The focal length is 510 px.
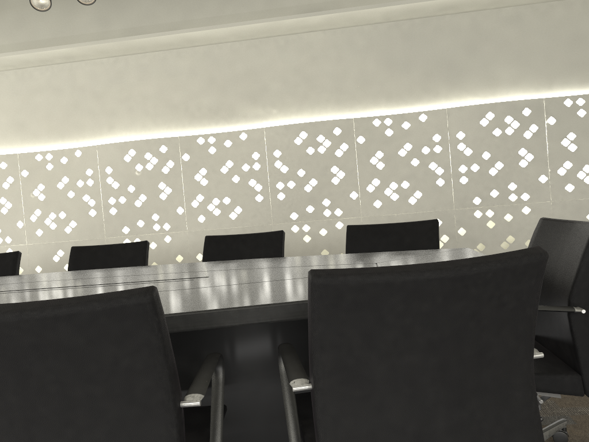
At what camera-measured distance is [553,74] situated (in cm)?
326

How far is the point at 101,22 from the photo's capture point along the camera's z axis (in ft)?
11.8

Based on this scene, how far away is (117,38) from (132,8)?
0.41 m

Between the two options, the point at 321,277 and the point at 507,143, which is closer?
the point at 321,277

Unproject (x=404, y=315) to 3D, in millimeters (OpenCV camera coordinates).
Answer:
(179, 155, 833)

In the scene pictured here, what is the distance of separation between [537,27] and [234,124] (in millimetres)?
2061

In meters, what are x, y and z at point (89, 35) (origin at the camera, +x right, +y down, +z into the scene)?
(-1.45, -1.31, 3.61)

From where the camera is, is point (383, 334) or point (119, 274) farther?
point (119, 274)

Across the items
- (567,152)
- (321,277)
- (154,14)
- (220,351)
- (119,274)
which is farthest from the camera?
(154,14)

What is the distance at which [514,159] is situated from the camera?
10.6ft

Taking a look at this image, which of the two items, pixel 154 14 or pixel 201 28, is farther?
pixel 154 14

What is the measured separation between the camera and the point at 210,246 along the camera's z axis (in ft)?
8.22

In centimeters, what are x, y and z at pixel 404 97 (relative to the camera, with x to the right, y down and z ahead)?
(72, -82, 337)

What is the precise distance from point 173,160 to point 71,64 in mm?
1045

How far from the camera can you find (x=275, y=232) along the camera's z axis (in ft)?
7.97

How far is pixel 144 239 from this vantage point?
3.57 metres

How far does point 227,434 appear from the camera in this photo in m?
1.39

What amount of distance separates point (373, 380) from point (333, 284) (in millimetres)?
195

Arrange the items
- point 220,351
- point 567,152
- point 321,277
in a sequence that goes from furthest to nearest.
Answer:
point 567,152 > point 220,351 > point 321,277

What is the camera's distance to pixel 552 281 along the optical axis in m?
1.50

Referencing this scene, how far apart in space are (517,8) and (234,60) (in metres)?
1.88

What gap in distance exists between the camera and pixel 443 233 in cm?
330

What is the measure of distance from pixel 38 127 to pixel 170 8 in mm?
1278
